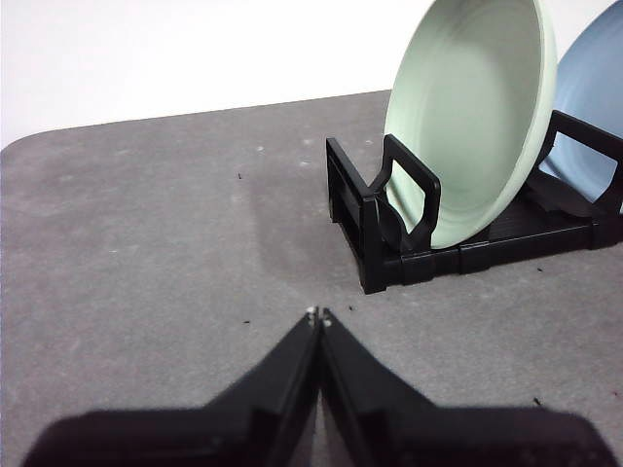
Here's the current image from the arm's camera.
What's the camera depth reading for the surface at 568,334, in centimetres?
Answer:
Around 27.9 centimeters.
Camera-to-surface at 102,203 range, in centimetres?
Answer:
Around 48.3 centimeters.
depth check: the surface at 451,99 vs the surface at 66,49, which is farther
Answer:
The surface at 66,49.
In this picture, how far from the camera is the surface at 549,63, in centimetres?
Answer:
Around 24.7 centimeters.
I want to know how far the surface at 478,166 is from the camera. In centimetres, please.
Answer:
Around 32.1 centimeters.
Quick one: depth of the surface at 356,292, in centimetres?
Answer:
Around 32.8 centimeters.
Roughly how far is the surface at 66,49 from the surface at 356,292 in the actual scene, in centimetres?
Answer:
Around 62.2 centimeters.
